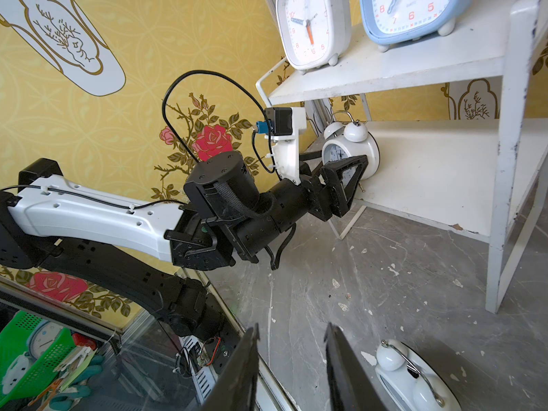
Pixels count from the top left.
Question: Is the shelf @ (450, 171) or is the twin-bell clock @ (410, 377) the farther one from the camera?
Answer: The shelf is further away.

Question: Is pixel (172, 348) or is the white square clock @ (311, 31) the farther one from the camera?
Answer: Pixel (172, 348) is further away.

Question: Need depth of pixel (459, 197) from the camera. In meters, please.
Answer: Its depth is about 0.276 meters.

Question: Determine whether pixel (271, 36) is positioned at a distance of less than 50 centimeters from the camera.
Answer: no

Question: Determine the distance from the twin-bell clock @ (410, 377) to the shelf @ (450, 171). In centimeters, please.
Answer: Best guess: 24.9 centimeters.

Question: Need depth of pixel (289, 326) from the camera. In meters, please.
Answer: Its depth is about 0.453 meters.

